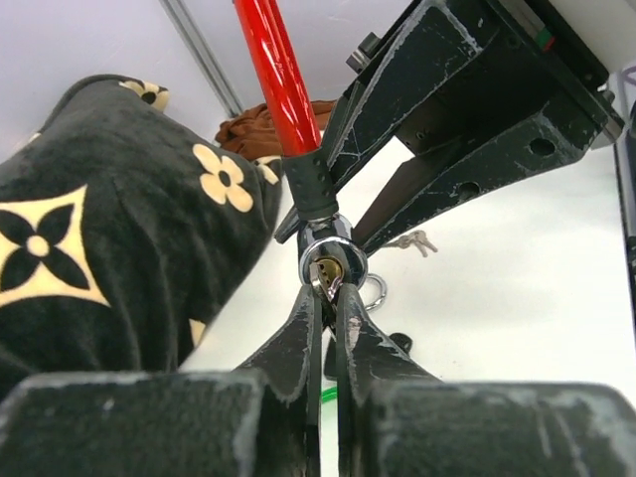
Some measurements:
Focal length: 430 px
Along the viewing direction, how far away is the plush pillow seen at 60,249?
Approx. 45.4 cm.
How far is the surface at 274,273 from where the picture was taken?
Approx. 60.5 cm.
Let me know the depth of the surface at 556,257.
Approx. 46.7 cm.
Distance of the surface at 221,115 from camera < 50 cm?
No.
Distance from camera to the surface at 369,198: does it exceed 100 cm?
No.
